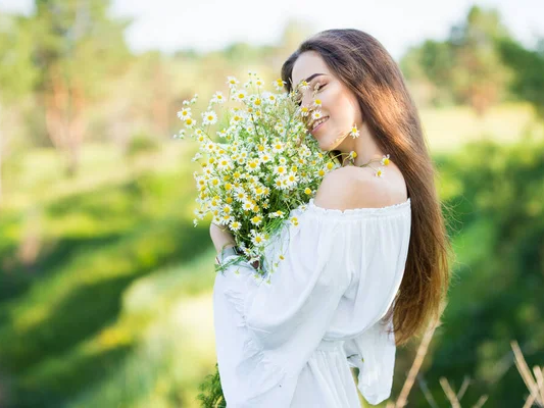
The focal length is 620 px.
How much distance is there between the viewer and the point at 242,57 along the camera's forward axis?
1799cm

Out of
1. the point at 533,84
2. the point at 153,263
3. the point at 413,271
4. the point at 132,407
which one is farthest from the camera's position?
the point at 153,263

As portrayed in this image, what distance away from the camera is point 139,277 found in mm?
15089

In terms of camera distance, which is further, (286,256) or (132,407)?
(132,407)

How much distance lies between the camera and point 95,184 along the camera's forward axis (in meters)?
16.1

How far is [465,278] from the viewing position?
13945 mm

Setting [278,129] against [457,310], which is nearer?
[278,129]

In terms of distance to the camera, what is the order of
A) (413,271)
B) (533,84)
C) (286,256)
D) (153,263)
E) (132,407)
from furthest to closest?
1. (153,263)
2. (533,84)
3. (132,407)
4. (413,271)
5. (286,256)

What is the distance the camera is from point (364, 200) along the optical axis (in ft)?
5.54

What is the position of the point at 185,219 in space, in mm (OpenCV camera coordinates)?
(-2162, 394, 15337)

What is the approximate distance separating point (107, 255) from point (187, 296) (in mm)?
5129

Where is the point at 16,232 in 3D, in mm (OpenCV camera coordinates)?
(-6630, 729, 15908)

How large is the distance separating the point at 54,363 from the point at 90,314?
4.48ft

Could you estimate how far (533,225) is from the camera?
13202mm

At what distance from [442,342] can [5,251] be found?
1076cm

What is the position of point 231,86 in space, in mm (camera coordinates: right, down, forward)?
(-122, -352, 1841)

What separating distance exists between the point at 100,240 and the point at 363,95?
14.9 metres

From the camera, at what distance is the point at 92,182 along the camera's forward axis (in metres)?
16.2

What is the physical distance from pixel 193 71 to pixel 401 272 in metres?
16.3

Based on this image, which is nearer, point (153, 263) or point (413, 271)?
point (413, 271)

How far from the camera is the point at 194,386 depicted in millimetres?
8388

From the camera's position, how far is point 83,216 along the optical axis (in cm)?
1599

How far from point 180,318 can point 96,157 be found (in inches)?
289
